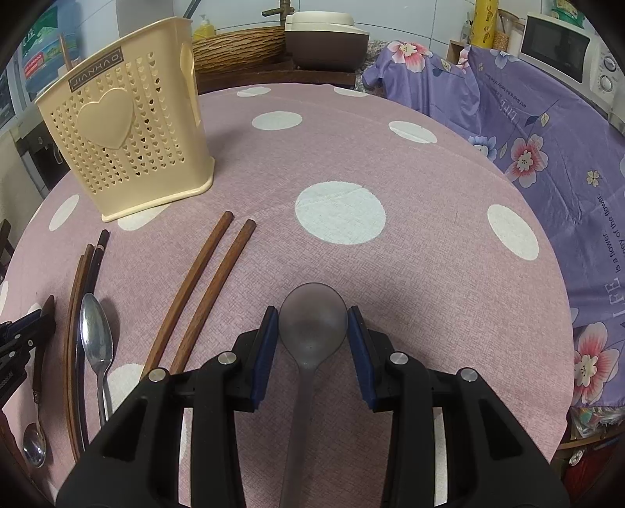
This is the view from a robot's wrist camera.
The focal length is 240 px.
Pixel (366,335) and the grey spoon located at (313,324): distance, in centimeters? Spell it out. Three centimetres.
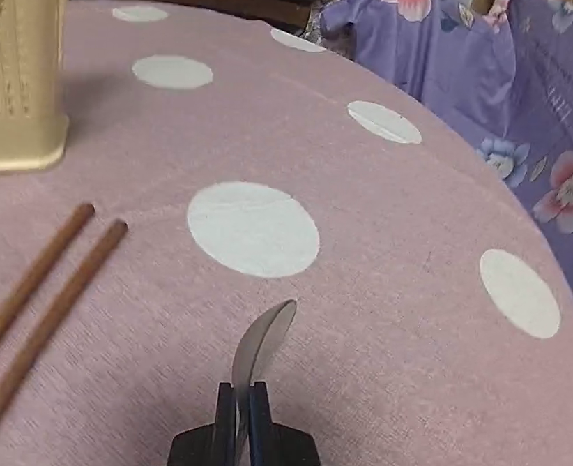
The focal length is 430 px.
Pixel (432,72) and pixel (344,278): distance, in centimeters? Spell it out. Fifty-nine centimetres.
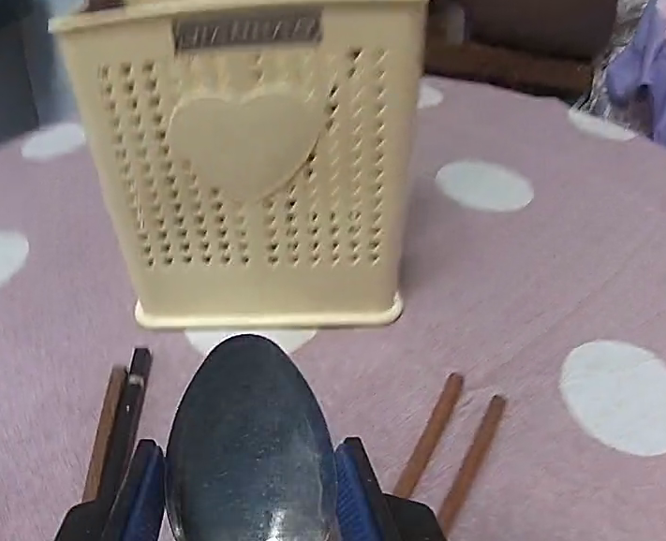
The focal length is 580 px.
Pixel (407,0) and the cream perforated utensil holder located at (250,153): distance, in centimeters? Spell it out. Eight centimetres.
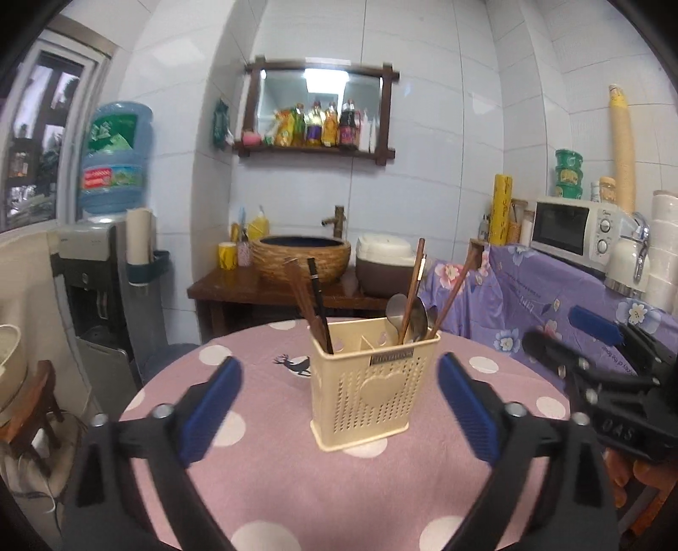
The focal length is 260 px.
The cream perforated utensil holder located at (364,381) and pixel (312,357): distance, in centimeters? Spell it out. Six centimetres.
